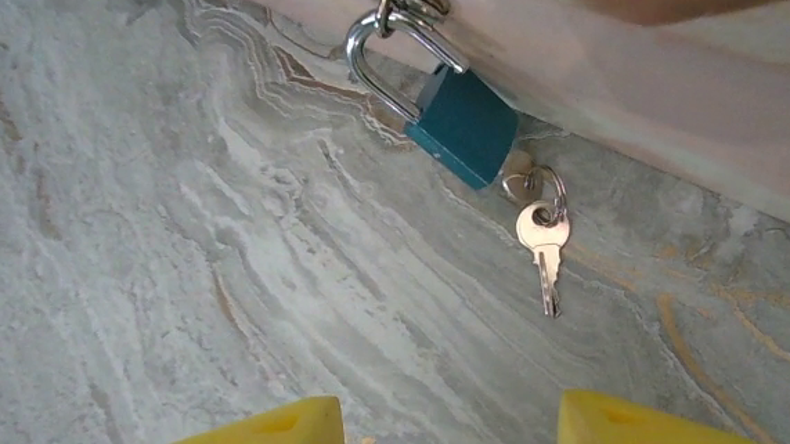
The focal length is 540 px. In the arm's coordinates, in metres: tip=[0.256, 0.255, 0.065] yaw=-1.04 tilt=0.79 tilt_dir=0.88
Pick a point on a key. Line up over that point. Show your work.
Key: at (545, 241)
Where the gripper would land: (511, 404)
Gap right in the picture ~ 0.012 m
Gap up in the picture ~ 0.042 m
Picture right, in the arm's axes = (cos(yaw), sin(yaw)) = (cos(-1.04), sin(-1.04)) = (0.506, -0.862)
Picture up, in the arm's axes = (-sin(yaw), cos(yaw)) = (0.862, 0.506)
Move = gap right * picture right + gap up * picture up = 0.012 * (0.506, -0.862) + 0.042 * (0.862, 0.506) = (0.042, 0.011) m
Target = tip + move = (0.256, 0.255) + (0.042, 0.011) = (0.298, 0.266) m
Distance to move = sqrt(0.042**2 + 0.011**2) = 0.043 m
Lined up already (within 0.02 m)? 0.043 >= 0.02, so no
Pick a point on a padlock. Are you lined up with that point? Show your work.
Padlock: at (460, 121)
Where the gripper would land: (511, 404)
Gap right in the picture ~ -0.002 m
Gap up in the picture ~ 0.066 m
Picture right, in the arm's axes = (cos(yaw), sin(yaw)) = (cos(-1.04), sin(-1.04)) = (0.506, -0.862)
Picture up, in the arm's axes = (-sin(yaw), cos(yaw)) = (0.862, 0.506)
Move = gap right * picture right + gap up * picture up = -0.002 * (0.506, -0.862) + 0.066 * (0.862, 0.506) = (0.056, 0.035) m
Target = tip + move = (0.256, 0.255) + (0.056, 0.035) = (0.312, 0.290) m
Distance to move = sqrt(0.056**2 + 0.035**2) = 0.066 m
Lined up (within 0.02 m)? 0.066 >= 0.02, so no
